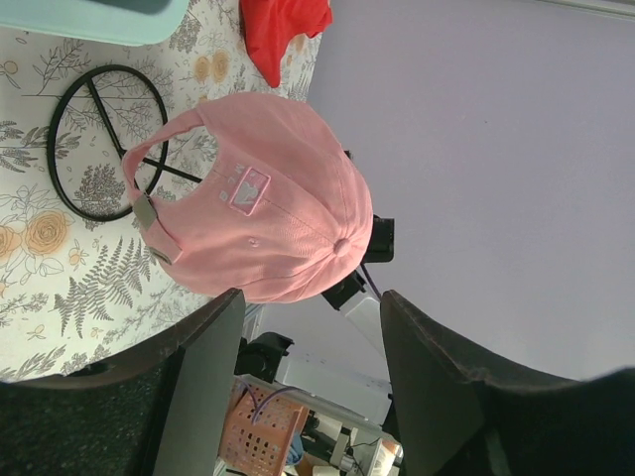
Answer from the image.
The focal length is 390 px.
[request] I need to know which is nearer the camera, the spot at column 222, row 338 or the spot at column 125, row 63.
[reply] the spot at column 222, row 338
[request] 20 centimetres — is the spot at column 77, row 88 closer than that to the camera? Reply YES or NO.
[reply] NO
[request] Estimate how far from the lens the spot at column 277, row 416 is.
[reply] 99.4 centimetres
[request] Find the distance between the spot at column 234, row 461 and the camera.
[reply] 100.0 centimetres
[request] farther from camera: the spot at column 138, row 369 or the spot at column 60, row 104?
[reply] the spot at column 60, row 104
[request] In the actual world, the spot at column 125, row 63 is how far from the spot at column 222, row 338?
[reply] 32.9 centimetres
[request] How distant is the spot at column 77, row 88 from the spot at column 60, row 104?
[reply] 2.0 centimetres
